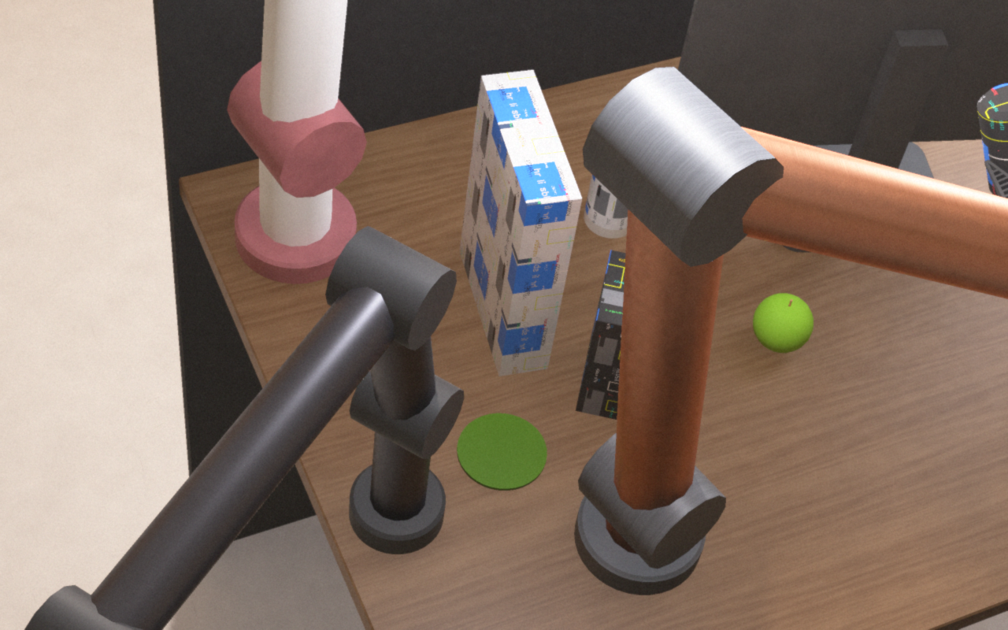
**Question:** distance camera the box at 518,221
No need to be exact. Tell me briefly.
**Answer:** It's roughly 173 centimetres from the lens.

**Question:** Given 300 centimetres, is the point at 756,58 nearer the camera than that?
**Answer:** yes

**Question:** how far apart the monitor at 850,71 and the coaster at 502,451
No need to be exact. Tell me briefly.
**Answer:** About 58 centimetres apart.

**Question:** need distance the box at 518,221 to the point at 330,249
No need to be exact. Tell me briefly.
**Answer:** Just about 30 centimetres.

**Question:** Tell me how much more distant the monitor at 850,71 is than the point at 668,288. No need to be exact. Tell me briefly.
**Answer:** The monitor at 850,71 is farther by 60 centimetres.

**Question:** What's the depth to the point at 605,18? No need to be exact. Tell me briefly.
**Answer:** I'd say 214 centimetres.

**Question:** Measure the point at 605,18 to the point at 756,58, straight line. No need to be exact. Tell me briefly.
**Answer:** They're about 28 centimetres apart.

